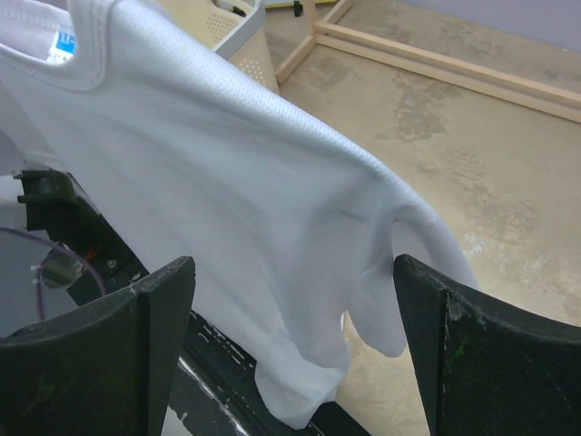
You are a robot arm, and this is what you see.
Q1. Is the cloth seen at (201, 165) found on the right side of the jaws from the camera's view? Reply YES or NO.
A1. NO

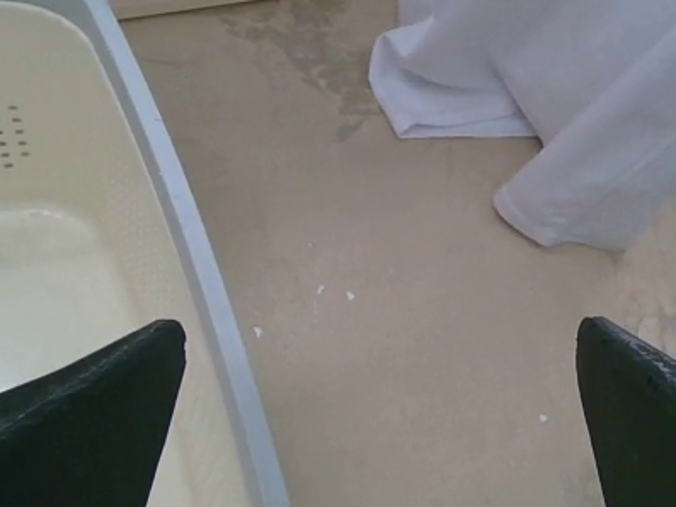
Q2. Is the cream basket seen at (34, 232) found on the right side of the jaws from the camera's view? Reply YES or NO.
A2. NO

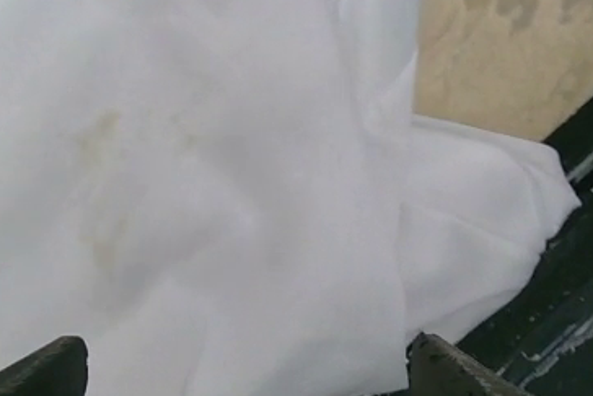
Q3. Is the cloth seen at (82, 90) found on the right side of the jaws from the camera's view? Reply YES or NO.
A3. NO

